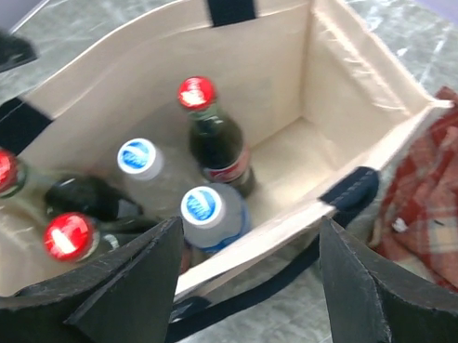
<question>If I nudge the red cap located at x=198, y=93 horizontally to increase its separation from the gripper, does it move left or right?</question>
<answer>Left.</answer>
<question>Which half of the picture (right or left) would you mask so that the part of the red plaid cloth located at x=451, y=201 stays visible?</question>
<answer>Left.</answer>
